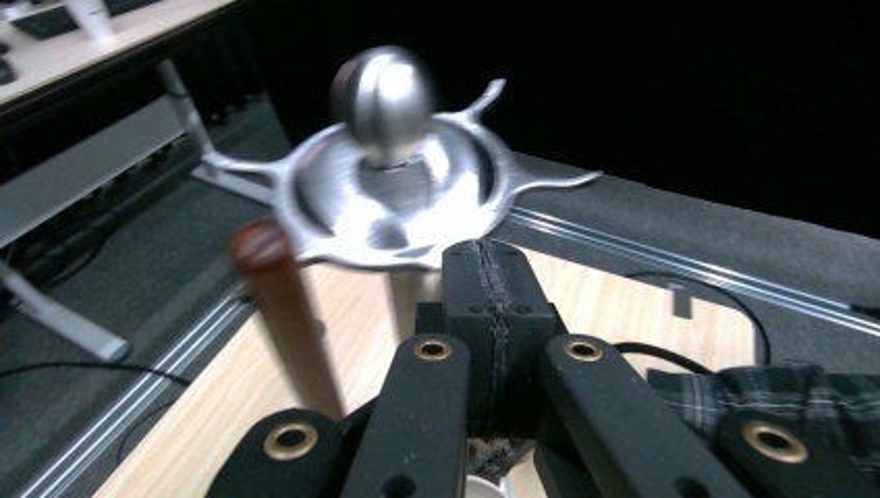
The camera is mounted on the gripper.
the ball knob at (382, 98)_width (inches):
1
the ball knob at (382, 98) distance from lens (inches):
5
